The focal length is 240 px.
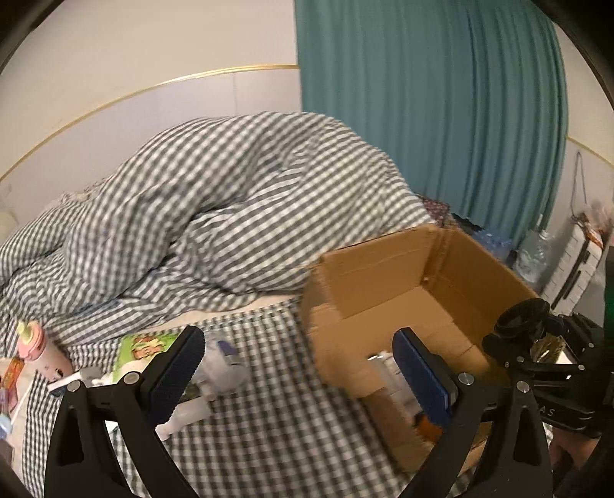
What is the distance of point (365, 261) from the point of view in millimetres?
329

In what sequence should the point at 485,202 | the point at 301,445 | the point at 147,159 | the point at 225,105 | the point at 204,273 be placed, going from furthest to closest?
1. the point at 485,202
2. the point at 225,105
3. the point at 204,273
4. the point at 147,159
5. the point at 301,445

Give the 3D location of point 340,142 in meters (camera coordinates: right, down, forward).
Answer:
(0.088, -0.251, 0.447)

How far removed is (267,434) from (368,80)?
1.65 metres

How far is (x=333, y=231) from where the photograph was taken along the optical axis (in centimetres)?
40.5

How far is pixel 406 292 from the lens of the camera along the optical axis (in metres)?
0.42

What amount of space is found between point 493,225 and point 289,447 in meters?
2.30

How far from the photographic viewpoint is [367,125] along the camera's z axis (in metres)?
1.27

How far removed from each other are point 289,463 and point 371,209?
0.45m

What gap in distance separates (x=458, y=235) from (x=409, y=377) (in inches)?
13.06

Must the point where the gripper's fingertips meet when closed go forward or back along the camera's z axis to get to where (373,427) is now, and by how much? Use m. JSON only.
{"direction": "forward", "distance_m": 0.101}

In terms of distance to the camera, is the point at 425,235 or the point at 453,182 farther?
the point at 453,182

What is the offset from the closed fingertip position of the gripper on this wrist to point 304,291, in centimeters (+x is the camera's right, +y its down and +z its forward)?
(1.0, 0.6, 19.9)

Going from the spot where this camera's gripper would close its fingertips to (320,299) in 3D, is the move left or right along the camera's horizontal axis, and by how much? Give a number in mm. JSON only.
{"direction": "right", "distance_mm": 26}

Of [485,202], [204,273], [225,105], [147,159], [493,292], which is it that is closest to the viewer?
[493,292]

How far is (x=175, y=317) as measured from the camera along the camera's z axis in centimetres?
42.9

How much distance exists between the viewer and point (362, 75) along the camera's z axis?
1.04 meters

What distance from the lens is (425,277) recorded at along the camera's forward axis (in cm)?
40.7

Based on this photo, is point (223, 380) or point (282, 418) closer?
point (282, 418)

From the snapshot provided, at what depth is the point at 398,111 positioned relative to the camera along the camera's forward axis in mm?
1266

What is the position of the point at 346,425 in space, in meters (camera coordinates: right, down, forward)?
(0.062, 0.208, 0.246)

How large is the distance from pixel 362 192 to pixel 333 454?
0.45m

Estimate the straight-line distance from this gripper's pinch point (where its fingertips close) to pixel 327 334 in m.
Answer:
0.09

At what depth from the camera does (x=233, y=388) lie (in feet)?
1.00

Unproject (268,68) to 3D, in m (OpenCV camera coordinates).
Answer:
(-0.146, -0.957, 0.872)

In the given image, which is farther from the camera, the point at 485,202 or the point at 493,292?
the point at 485,202

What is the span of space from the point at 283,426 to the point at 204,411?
10.9 cm
